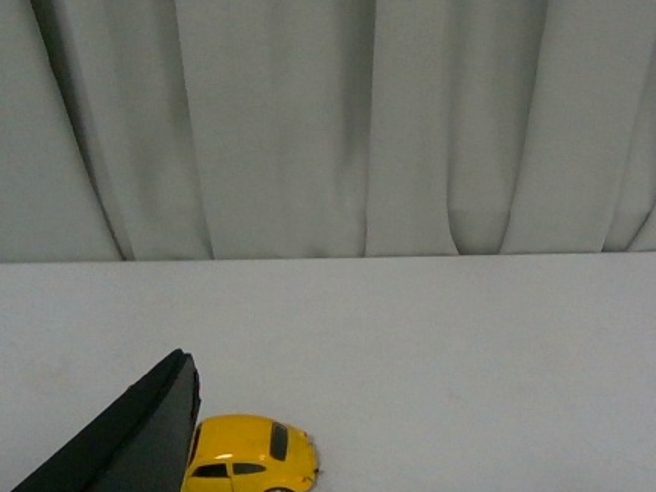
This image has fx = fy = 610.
**Would lining up on the toy at column 248, row 457 mean heading right?**
no

**What's the depth of the toy at column 248, row 457 in this frame? Reply in plain English.**
The camera sees the toy at column 248, row 457 at a depth of 34.4 cm.

